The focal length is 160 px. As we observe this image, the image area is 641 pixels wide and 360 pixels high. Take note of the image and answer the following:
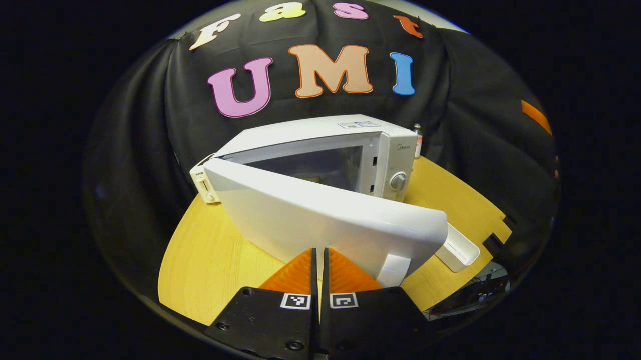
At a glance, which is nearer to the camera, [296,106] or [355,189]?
[355,189]

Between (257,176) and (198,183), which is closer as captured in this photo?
(257,176)

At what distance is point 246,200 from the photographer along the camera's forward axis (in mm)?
185

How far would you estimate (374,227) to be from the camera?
10.5 centimetres

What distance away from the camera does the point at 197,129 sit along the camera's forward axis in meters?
0.542

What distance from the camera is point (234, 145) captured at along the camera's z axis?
27.0cm

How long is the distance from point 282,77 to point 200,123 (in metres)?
0.441

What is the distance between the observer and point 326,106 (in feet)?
2.012

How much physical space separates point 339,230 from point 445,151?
1.021 m

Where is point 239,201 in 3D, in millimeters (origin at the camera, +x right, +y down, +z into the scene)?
(-112, 28, 200)

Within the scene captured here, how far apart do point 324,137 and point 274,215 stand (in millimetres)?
165

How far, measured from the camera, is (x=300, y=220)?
5.64 inches

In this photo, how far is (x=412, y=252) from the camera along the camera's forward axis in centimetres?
10.0

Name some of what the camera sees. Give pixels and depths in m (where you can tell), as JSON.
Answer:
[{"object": "microwave", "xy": [320, 150]}, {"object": "toaster", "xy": [202, 177], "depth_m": 0.442}, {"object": "small bottle", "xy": [418, 142]}, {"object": "white rectangular tray", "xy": [456, 246]}, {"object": "wooden table", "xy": [210, 255], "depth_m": 0.303}]

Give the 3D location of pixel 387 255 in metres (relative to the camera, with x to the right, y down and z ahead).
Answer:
(0.056, 0.068, 0.114)

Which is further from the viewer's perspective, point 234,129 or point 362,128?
point 234,129

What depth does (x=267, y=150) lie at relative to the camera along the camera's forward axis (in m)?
0.242

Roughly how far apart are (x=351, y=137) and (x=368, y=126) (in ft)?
0.216
